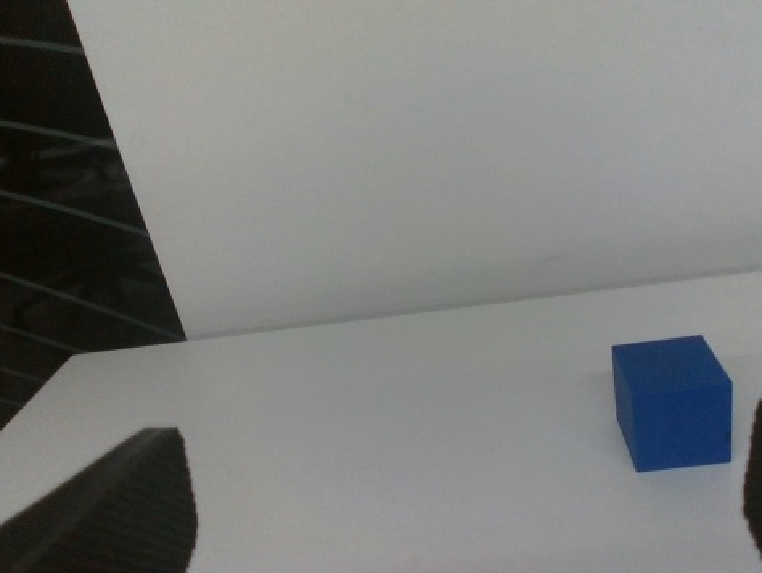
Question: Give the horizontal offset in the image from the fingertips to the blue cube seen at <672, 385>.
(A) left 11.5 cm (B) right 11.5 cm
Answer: (B)

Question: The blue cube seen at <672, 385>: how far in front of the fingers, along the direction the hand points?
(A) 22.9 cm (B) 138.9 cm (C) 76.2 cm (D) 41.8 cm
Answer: (A)

